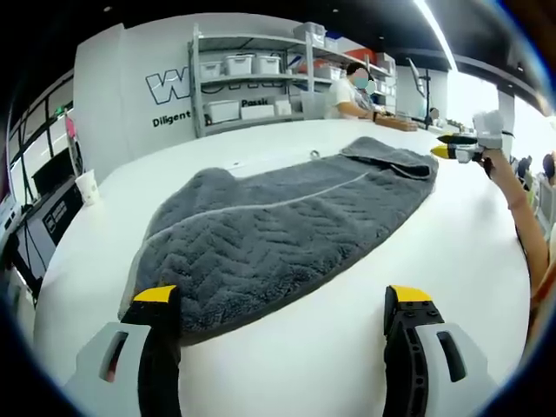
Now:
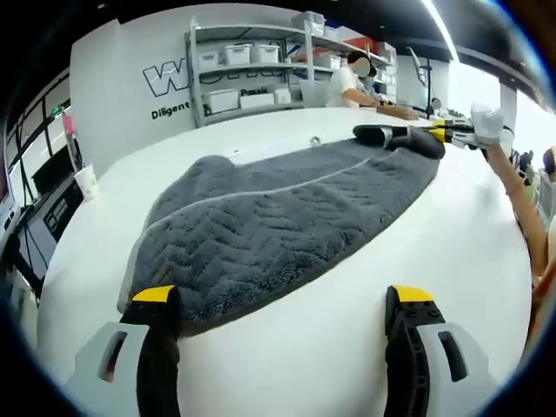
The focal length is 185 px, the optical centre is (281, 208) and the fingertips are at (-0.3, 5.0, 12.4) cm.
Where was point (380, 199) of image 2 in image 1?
[377, 214]
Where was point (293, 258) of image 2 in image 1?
[290, 271]
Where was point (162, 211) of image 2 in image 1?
[164, 222]
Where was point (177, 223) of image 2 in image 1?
[178, 234]
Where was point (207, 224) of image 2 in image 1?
[207, 237]
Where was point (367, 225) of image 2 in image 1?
[364, 240]
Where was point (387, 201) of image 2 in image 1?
[384, 215]
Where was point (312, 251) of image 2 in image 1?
[309, 265]
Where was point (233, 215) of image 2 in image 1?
[233, 229]
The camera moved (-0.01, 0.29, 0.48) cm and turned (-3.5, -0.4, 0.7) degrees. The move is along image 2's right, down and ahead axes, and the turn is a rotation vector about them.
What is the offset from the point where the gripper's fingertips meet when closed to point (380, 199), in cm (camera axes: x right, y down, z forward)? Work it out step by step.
Same point in image 1: (377, 214)
Lens distortion: small
Corrected for the turn = (377, 214) rotated by (3.5, 0.4, -0.7) degrees = (379, 202)
Parallax in y = 202 - 199 = 3 px, too small to triangulate
Estimated depth ≈ 19.1 cm
Right of the camera ≈ 11.4 cm
Down from the camera ≈ -1.1 cm
Offset = (right, down, depth) - fingertips = (11.4, -1.1, 19.1) - (-0.3, 5.0, 12.4) = (11.7, -6.1, 6.7) cm
Between the fingers? no
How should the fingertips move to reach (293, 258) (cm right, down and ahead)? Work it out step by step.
Same point in image 1: (290, 271)
Lens distortion: small
Corrected for the turn = (290, 271) rotated by (3.5, 0.4, -0.7) degrees = (292, 259)
Parallax in x = 292 - 293 = -1 px, too small to triangulate
Estimated depth ≈ 13.3 cm
Right of the camera = (x - centre x) · depth / focal length = (293 - 281) · 13.3 / 185 = 0.9 cm
Down from the camera = (y - centre y) · depth / focal length = (258 - 208) · 13.3 / 185 = 3.6 cm
Offset = (right, down, depth) - fingertips = (0.9, 3.6, 13.3) - (-0.3, 5.0, 12.4) = (1.2, -1.4, 0.9) cm
Between the fingers? maybe
